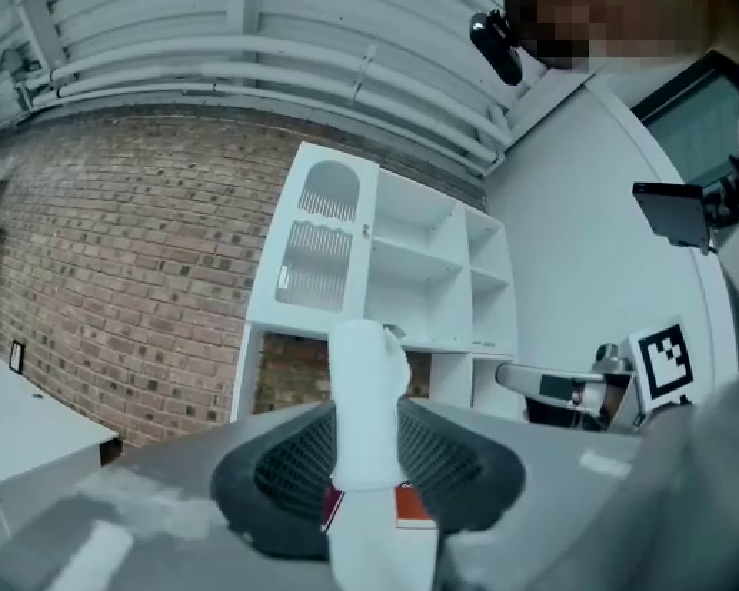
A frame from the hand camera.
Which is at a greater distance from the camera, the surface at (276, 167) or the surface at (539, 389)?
surface at (276, 167)
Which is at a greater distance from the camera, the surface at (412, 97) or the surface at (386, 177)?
surface at (412, 97)
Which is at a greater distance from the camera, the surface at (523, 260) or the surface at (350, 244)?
surface at (523, 260)
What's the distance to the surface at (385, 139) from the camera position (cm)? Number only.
124.1
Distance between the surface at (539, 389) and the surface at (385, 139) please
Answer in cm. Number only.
155.9
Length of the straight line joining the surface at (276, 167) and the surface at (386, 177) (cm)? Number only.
58.5
